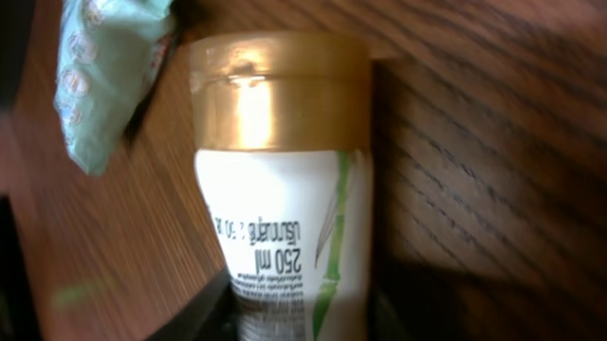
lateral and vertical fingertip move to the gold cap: 0.4 centimetres left, 6.1 centimetres up
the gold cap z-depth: 6.5 centimetres
